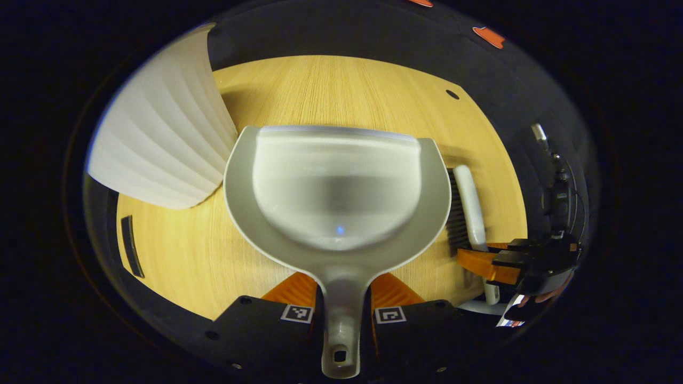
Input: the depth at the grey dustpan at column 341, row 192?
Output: Close to 16.1cm.
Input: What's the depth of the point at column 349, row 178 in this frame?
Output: 16.4cm or so.
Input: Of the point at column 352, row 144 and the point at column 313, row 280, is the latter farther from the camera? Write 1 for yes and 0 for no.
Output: 0
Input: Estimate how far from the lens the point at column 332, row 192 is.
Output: It's 16.0cm away.
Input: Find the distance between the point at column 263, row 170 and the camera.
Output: 15.5cm from the camera.
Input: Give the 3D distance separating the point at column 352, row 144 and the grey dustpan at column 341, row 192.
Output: About 5.5cm, straight-line.
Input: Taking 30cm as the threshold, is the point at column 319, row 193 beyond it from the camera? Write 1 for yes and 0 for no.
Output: 0
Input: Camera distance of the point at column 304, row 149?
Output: About 16.1cm.
